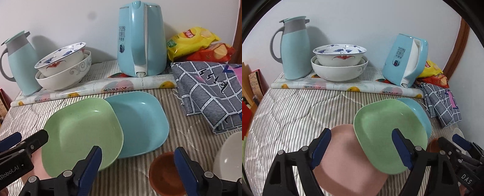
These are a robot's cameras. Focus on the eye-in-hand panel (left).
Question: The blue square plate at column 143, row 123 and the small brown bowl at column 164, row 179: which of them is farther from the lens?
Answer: the blue square plate

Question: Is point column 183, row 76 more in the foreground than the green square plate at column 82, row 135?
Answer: no

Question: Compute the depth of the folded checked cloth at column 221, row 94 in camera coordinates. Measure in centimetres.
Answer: 22.6 centimeters

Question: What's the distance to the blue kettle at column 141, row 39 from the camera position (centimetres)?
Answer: 23.4 centimeters

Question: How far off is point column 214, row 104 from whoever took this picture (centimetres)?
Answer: 18.4 centimeters

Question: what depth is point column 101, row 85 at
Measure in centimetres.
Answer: 32.7 centimeters

